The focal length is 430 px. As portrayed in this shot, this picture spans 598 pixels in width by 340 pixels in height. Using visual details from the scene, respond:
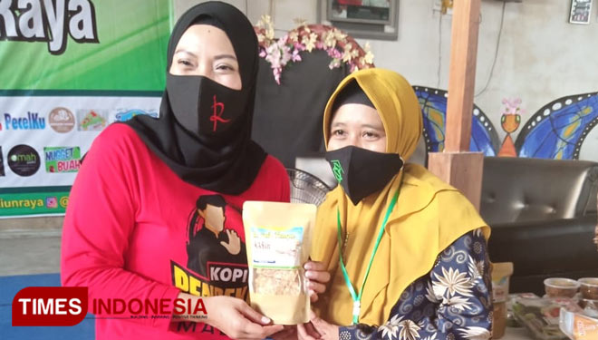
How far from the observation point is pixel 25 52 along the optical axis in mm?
3250

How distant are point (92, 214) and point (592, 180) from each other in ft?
10.1

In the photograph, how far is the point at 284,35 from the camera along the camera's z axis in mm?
3564

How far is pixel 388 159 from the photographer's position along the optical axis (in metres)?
1.05

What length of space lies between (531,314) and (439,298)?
0.61 meters

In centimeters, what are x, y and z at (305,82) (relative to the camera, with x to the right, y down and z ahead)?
(5, -65, 324)

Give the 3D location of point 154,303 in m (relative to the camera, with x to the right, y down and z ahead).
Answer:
(-0.31, 0.29, 0.93)

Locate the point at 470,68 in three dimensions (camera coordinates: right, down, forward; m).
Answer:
(0.75, -0.44, 1.89)

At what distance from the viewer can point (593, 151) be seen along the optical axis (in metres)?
4.45

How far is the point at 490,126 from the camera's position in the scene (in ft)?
13.8

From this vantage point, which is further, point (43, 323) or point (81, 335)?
point (81, 335)

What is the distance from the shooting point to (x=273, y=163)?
1235 millimetres

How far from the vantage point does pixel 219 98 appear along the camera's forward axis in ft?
3.37

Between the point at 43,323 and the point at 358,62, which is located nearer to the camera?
the point at 43,323

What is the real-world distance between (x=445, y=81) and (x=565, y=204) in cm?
162

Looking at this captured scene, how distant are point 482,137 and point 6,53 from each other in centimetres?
411

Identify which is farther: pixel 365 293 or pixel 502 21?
pixel 502 21

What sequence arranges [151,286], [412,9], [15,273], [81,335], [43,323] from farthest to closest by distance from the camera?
[412,9]
[15,273]
[81,335]
[43,323]
[151,286]

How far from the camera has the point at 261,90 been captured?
10.6 ft

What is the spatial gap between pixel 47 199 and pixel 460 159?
316 cm

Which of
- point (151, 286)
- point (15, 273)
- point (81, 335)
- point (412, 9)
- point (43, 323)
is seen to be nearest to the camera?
point (151, 286)

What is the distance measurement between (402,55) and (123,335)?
138 inches

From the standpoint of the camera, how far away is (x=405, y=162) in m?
1.17
